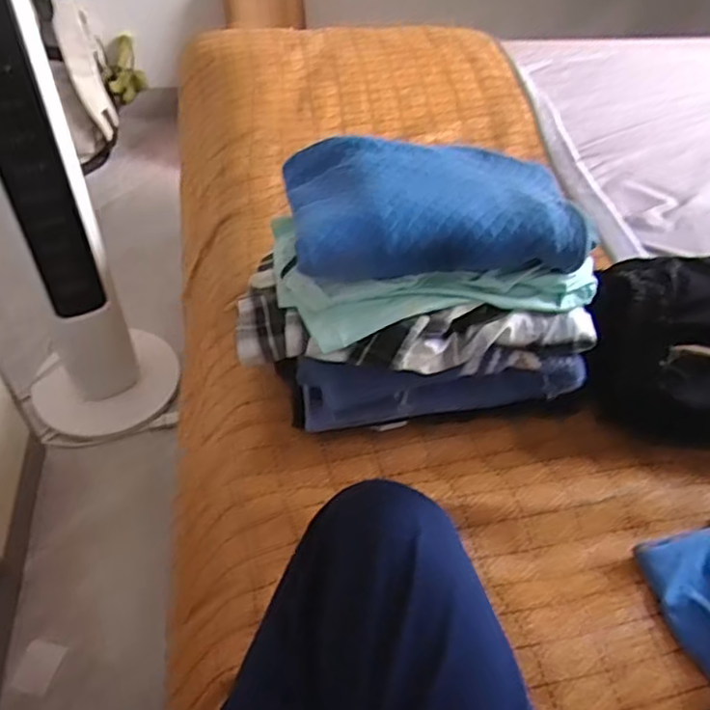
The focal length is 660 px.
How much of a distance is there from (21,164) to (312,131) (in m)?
0.454

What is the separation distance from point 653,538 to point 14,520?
0.984 metres

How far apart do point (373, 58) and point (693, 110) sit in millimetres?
632

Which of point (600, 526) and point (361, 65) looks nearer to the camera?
point (600, 526)

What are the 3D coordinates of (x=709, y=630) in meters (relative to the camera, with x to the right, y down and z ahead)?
(0.305, 0.237, 0.567)

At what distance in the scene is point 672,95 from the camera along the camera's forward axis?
133.3cm

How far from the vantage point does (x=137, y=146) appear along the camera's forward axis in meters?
2.113

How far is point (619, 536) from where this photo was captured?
654 mm

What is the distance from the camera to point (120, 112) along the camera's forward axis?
204.6cm

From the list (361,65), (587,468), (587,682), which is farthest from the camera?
(361,65)

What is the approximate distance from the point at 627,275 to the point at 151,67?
177.4 cm

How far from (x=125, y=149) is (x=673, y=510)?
6.386ft

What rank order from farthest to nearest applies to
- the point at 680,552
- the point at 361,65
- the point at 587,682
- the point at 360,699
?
the point at 361,65
the point at 680,552
the point at 587,682
the point at 360,699

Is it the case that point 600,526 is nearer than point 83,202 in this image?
Yes

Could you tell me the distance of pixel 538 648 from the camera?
1.826 feet

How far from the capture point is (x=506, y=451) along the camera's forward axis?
71.9 centimetres

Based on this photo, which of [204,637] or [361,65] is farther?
[361,65]

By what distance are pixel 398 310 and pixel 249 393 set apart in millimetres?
236

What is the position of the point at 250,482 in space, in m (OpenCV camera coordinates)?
(-0.109, 0.133, 0.685)

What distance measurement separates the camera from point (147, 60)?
1995 mm

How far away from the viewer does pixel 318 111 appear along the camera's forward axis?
114.4 cm

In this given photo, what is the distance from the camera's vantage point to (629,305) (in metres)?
0.702

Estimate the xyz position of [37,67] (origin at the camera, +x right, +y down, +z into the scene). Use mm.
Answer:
(-430, -390, 891)
